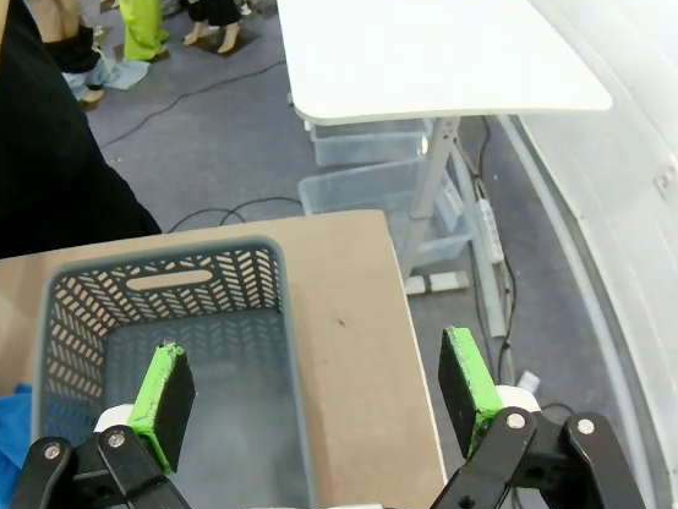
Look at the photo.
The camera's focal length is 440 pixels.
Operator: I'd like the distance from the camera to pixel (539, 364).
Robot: 1375 mm
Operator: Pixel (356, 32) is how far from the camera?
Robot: 756 mm
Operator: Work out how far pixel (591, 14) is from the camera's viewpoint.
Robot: 1207 mm
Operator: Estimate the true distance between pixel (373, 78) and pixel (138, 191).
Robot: 1315 mm
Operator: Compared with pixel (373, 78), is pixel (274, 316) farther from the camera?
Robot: no
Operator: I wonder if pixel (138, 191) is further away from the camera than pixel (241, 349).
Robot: yes
